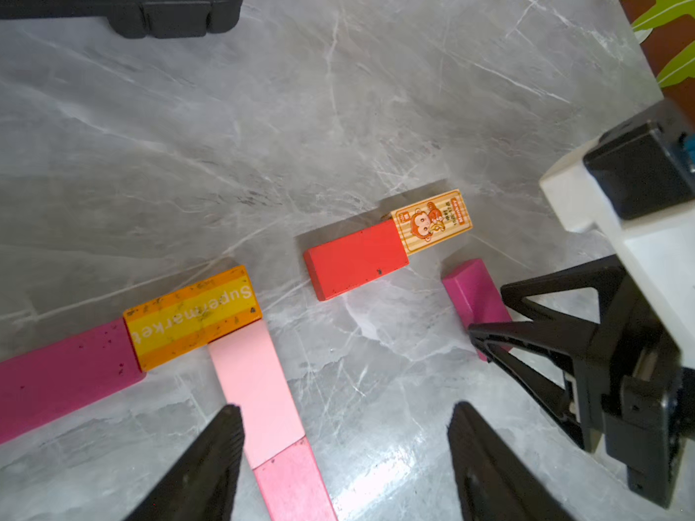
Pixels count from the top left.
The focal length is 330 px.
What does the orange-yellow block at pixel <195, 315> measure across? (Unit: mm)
28 mm
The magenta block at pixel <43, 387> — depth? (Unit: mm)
137 mm
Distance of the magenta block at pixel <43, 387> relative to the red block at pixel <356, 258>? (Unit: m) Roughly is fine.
0.15 m
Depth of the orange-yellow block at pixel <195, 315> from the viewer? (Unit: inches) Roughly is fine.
6 in
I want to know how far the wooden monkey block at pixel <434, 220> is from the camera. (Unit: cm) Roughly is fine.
22 cm
